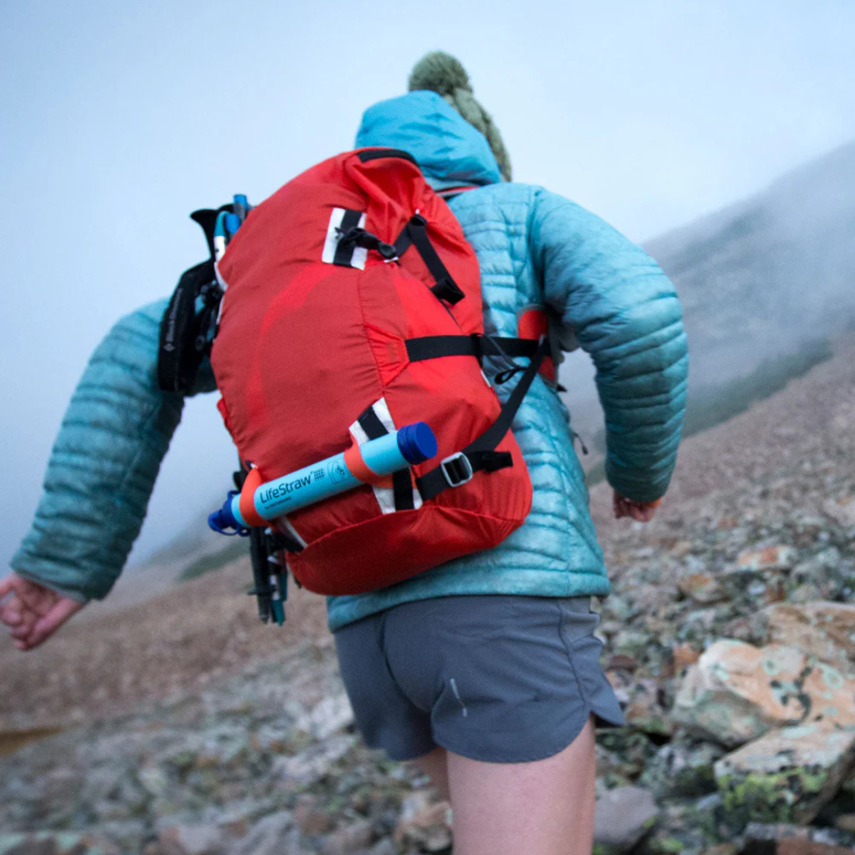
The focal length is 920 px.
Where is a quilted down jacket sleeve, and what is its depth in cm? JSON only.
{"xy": [619, 337], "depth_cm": 103.3}
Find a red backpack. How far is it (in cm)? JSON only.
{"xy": [370, 371], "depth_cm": 88.7}
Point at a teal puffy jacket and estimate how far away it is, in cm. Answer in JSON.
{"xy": [514, 281], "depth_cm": 105.8}
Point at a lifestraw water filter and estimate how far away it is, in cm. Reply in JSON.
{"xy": [324, 478], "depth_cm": 87.3}
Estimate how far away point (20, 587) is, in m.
1.229
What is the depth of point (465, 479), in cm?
88.4
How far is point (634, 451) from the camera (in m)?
1.158
